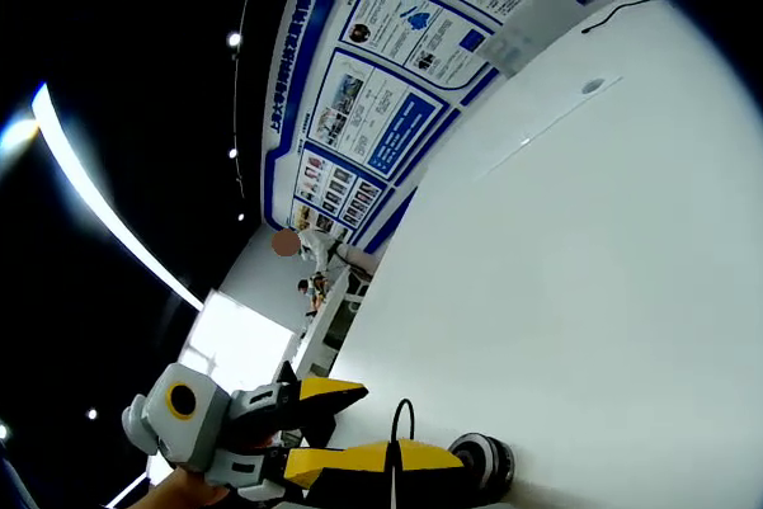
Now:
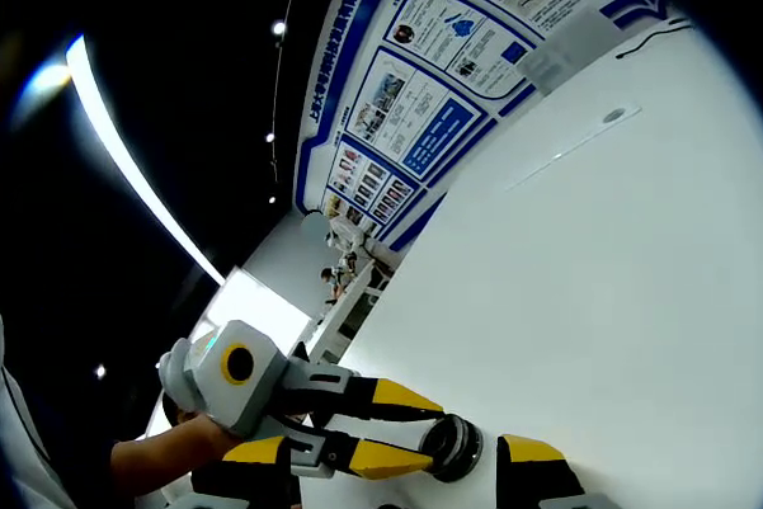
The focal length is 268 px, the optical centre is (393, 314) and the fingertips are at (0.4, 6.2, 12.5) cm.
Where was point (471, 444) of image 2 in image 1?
[503, 461]
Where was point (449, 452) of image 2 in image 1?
[483, 469]
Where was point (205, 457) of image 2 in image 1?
[190, 508]
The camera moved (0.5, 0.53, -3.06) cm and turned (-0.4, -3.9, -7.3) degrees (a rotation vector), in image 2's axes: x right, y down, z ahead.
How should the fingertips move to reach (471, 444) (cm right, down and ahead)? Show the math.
Same point in image 1: (503, 461)
Lens distortion: too large to triangulate
Estimated depth ≈ 13.9 cm
Right of the camera ≈ 4.6 cm
Down from the camera ≈ 7.6 cm
Offset = (right, down, depth) − fingertips = (4.6, 7.6, 13.9) − (0.4, 6.2, 12.5) = (4.2, 1.4, 1.4) cm
Between the fingers? maybe
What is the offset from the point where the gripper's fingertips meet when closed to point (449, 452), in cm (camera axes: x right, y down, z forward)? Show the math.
Same point in image 1: (483, 469)
Lens distortion: too large to triangulate
Estimated depth ≈ 13.8 cm
Right of the camera ≈ 3.2 cm
Down from the camera ≈ 7.9 cm
Offset = (right, down, depth) − fingertips = (3.2, 7.9, 13.8) − (0.4, 6.2, 12.5) = (2.8, 1.7, 1.3) cm
Between the fingers? maybe
